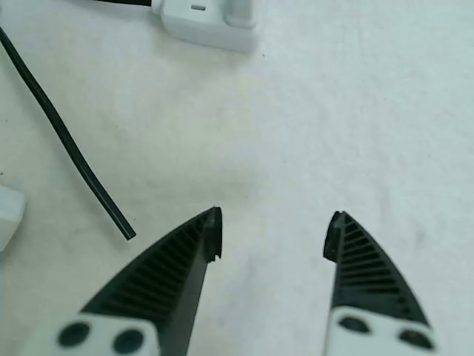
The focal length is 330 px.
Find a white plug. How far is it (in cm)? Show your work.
Location: (208, 22)
Edges: (164, 26), (256, 26)
Size in pixels = 256 - 164 = 92 px
True size ~ 4.9 cm
Distance = focal length * true size / size in pixels = 330 * 4.9 / 92 = 17.6 cm
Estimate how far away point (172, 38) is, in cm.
18.0
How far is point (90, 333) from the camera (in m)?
0.073
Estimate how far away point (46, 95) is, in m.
0.177
